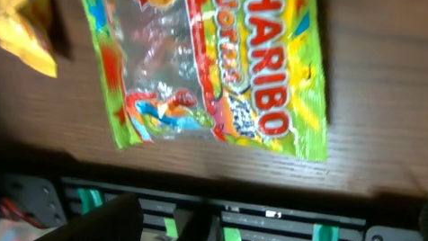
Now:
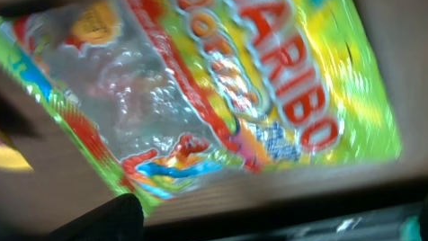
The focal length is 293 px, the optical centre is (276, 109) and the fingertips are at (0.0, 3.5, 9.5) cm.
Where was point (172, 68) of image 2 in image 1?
[195, 37]
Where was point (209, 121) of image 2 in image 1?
[203, 84]
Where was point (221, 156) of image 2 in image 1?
[200, 116]
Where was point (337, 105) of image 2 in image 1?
[293, 106]
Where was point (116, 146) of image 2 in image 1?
[131, 79]
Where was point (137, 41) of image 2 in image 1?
[180, 12]
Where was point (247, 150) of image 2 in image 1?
[220, 116]
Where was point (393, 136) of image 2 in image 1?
[323, 144]
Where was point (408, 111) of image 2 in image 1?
[342, 134]
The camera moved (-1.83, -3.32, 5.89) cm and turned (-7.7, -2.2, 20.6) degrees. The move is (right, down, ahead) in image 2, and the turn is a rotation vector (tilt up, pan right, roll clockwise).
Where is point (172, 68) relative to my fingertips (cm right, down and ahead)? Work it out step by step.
Match in image 1: (195, 37)
Lens distortion: small
Without the rotation = (195, 37) rotated by (7.7, 2.2, -20.6) degrees = (176, 28)
Parallax in y = 28 - 68 = -40 px
Pixels from centre = 28 - 109 = -81 px
Depth = (focal length * move down - pixels from centre * move ahead) / parallax = (293 * (-3.32) - (-81) * 5.89) / (-40) = (-972.76 - (-477.09)) / (-40) = -495.67 / (-40) = 12.4 cm
Right of the camera = (x - centre x) * depth / focal length = (172 - 276) * 12.4 / 293 = -4.4 cm
Down from the camera = (y - centre y) * depth / focal length = (68 - 109) * 12.4 / 293 = -1.7 cm
From the fingertips = (right, down, depth) - fingertips = (-4.4, -1.7, 12.4) - (0.0, 3.5, 9.5) = (-4.4, -5.2, 2.9) cm
Would the fingertips close on that exact spot? no
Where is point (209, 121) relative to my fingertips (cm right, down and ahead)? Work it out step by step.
Match in image 1: (203, 84)
Lens distortion: small
Without the rotation = (203, 84) rotated by (7.7, 2.2, -20.6) degrees = (202, 71)
Parallax in y = 71 - 121 = -50 px
Pixels from centre = 71 - 109 = -38 px
Depth = (focal length * move down - pixels from centre * move ahead) / parallax = (293 * (-3.32) - (-38) * 5.89) / (-50) = (-972.76 - (-223.82)) / (-50) = -748.94 / (-50) = 15.0 cm
Right of the camera = (x - centre x) * depth / focal length = (209 - 276) * 15.0 / 293 = -3.4 cm
Down from the camera = (y - centre y) * depth / focal length = (121 - 109) * 15.0 / 293 = 0.6 cm
From the fingertips = (right, down, depth) - fingertips = (-3.4, 0.6, 15.0) - (0.0, 3.5, 9.5) = (-3.4, -2.9, 5.5) cm
Would the fingertips close on that exact spot? no
